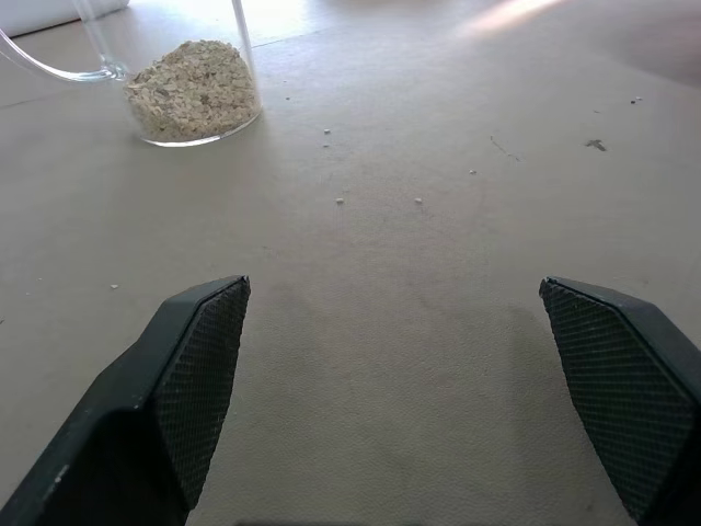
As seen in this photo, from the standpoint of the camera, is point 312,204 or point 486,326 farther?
point 312,204

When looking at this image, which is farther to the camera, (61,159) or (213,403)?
(61,159)

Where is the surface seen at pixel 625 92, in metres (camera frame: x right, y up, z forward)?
(0.119, 0.075, 0.191)

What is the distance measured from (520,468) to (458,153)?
11.6cm

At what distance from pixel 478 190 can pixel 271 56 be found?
172 millimetres

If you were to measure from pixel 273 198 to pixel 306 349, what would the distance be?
2.70 inches

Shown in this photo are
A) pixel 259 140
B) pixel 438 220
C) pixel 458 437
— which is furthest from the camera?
pixel 259 140

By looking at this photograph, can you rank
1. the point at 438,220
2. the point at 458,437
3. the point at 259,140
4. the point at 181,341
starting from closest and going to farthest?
1. the point at 181,341
2. the point at 458,437
3. the point at 438,220
4. the point at 259,140

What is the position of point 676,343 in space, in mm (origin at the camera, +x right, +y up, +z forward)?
(49, -12, 66)

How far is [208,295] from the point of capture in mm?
82

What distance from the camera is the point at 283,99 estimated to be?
21.9 cm

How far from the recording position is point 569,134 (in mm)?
170

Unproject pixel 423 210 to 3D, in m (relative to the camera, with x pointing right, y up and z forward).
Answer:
(0.024, 0.018, 0.146)

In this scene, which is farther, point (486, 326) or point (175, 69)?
point (175, 69)

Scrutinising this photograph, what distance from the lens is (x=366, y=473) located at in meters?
0.09

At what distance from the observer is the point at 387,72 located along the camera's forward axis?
228mm

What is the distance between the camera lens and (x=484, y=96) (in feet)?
0.65

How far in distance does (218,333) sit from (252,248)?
6.1cm

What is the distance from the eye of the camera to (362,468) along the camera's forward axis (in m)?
0.09

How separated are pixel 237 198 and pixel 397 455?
0.356 feet

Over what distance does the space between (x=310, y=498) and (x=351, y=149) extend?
13.2 cm

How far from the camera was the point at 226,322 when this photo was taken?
0.281 ft

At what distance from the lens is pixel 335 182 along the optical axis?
163mm
